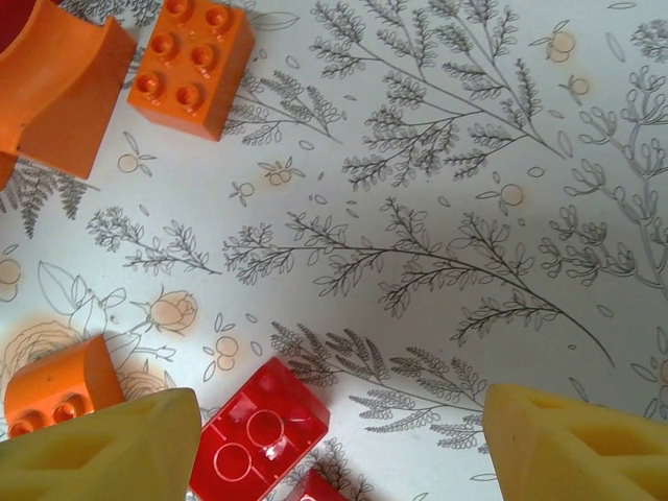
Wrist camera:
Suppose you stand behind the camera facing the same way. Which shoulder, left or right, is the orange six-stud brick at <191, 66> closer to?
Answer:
left
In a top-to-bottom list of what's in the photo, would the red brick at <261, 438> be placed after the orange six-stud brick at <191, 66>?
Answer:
yes
